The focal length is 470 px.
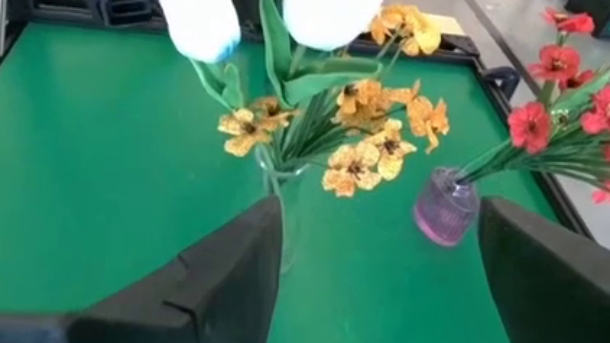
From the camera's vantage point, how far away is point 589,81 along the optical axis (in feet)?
1.049

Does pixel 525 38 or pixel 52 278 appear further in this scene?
pixel 525 38

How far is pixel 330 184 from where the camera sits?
0.886 ft

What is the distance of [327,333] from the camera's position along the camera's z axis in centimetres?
45.4

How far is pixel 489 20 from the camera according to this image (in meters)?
3.065

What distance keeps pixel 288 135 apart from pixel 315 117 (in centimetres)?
3.3

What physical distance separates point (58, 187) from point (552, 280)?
55.0cm

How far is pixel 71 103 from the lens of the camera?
0.631 m

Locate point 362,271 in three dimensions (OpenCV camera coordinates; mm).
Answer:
(62, 106, 507)

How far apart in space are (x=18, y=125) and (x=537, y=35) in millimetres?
3296

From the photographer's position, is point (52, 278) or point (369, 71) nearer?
point (369, 71)

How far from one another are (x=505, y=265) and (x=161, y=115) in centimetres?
60.2

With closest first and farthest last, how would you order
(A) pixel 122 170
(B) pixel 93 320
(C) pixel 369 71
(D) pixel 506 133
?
(B) pixel 93 320
(C) pixel 369 71
(A) pixel 122 170
(D) pixel 506 133

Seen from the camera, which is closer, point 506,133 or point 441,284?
point 441,284

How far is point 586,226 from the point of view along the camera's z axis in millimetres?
585

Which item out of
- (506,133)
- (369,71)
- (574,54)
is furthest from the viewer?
(506,133)

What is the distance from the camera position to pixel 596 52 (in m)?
3.087

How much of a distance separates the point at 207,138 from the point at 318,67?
0.382 meters

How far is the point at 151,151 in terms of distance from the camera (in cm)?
58.9

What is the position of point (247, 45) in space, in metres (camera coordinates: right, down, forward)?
(-0.095, -0.213, 0.789)

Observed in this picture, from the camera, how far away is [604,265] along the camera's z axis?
6.9 cm

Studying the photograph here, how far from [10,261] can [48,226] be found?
0.153 feet

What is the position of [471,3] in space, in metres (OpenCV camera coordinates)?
(1.162, -1.164, 3.121)
